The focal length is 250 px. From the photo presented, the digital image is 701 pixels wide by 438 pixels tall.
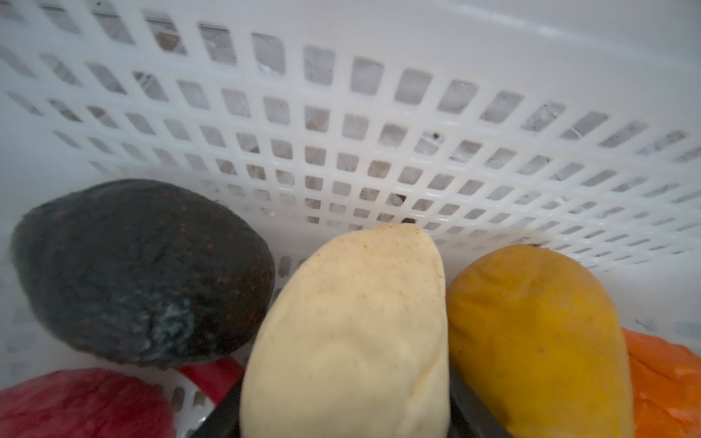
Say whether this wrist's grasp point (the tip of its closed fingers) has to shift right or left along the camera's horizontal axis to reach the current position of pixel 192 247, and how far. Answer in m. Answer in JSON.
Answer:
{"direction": "left", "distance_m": 0.045}

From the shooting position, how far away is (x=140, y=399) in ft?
0.331

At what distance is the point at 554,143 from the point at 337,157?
2.33 inches

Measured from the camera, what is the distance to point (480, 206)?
0.091 m

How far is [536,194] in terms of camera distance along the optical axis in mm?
84

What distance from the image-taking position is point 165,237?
7.1cm

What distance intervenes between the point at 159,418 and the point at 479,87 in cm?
15.6

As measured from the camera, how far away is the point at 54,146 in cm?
8.5

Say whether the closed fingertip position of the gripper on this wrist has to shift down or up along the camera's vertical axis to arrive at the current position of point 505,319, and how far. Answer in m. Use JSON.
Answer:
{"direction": "up", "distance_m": 0.024}

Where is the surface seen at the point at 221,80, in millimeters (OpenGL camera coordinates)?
(-31, 34, -60)

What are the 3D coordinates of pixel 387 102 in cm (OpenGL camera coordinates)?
(1.0, 2.9, -6.1)

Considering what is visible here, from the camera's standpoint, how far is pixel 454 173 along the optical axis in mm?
78

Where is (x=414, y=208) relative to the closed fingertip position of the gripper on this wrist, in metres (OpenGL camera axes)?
(0.027, 0.059, -0.001)

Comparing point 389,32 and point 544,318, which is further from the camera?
point 544,318

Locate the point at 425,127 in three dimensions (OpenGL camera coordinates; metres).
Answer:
(0.021, 0.025, -0.065)

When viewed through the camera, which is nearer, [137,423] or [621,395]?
[621,395]

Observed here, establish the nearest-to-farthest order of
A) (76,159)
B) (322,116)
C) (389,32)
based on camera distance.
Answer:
(389,32) < (322,116) < (76,159)

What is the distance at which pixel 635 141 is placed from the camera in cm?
6.2

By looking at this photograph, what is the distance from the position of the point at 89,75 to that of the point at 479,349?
130 millimetres

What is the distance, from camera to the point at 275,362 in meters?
0.061

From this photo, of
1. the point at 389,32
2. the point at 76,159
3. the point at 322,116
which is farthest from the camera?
the point at 76,159

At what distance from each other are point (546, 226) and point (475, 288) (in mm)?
42

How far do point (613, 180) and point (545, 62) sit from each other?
5.2 centimetres

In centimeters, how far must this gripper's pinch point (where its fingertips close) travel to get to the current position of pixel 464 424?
4.4

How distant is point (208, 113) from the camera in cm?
6.7

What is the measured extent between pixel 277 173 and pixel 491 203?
7.8 cm

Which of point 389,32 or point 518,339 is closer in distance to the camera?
point 389,32
